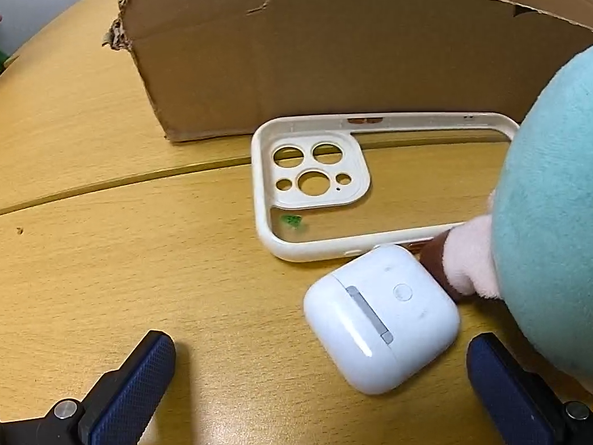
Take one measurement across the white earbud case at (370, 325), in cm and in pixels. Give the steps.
True size ≈ 4.3 cm
Edges: (327, 354), (436, 281)
Size in the image = √((436 − 327)² + (354 − 281)²) = 131 px
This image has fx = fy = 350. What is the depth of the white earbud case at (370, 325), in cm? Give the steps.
Depth = focal length × true size ÷ size in the image = 350 × 4.3 ÷ 131 = 11.5 cm
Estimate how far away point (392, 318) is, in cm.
10.5
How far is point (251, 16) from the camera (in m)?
0.113
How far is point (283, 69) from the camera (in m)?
0.140
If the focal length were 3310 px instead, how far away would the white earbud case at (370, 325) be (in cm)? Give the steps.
Depth = focal length × true size ÷ size in the image = 3310 × 4.3 ÷ 131 = 108.6 cm
